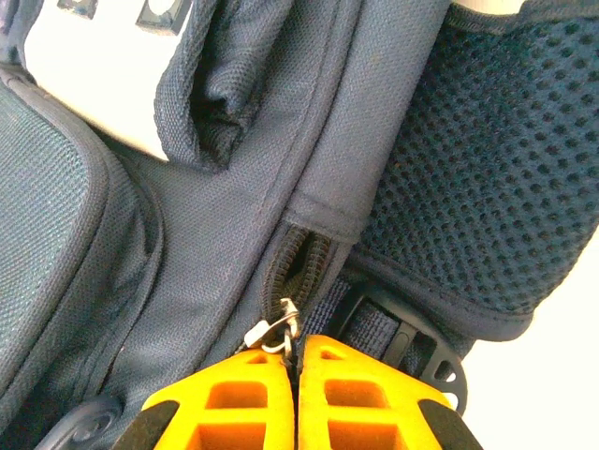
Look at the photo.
Operator: Not the pixel distance, the real one: how far is the spot at pixel x=409, y=301 from the spot at pixel x=425, y=420, in m?
Robot: about 0.046 m
Operator: Which sits closer to the camera, the spot at pixel x=409, y=301 or the spot at pixel x=425, y=420, in this frame?
Robot: the spot at pixel x=425, y=420
Operator: Range to the spot at pixel x=244, y=288, in m?
Robot: about 0.082 m
Operator: The spot at pixel x=197, y=368 is less than 0.17 m from camera, true? (Y/N)
Robot: Y
Operator: Find the depth of the spot at pixel x=233, y=45. [m]
Robot: about 0.074 m
Operator: depth from camera for the spot at pixel x=368, y=403
[m]
Robot: about 0.072 m
